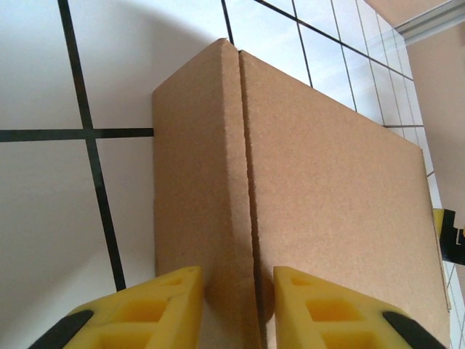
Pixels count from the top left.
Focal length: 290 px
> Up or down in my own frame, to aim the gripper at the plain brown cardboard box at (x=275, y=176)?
up
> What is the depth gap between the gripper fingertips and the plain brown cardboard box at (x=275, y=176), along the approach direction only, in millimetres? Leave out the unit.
27
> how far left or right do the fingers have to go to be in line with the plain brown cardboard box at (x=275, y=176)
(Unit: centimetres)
right by 1.5
